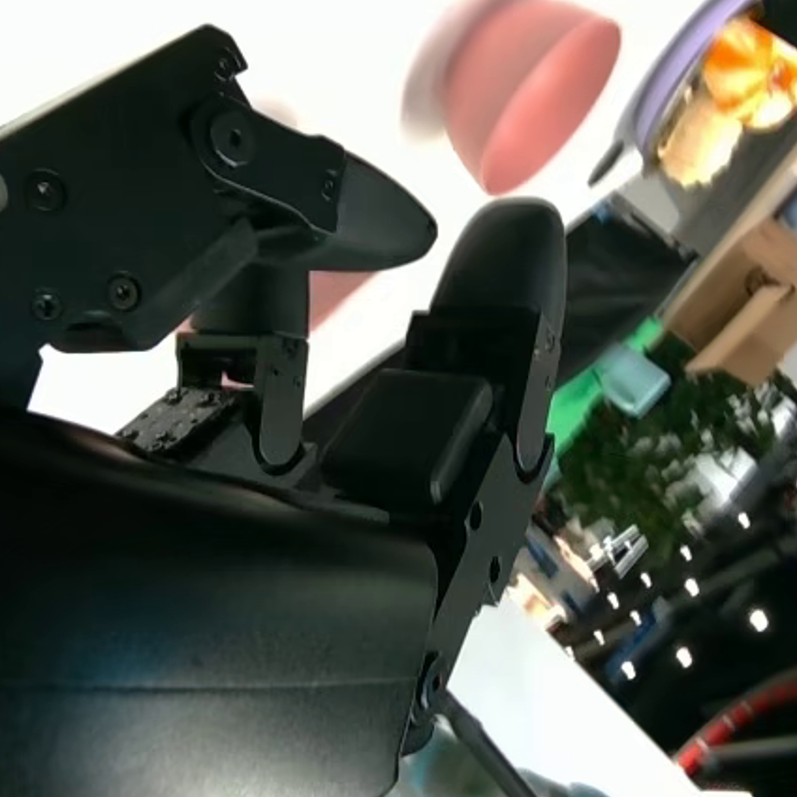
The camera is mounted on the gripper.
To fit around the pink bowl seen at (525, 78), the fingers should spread 10 centimeters.
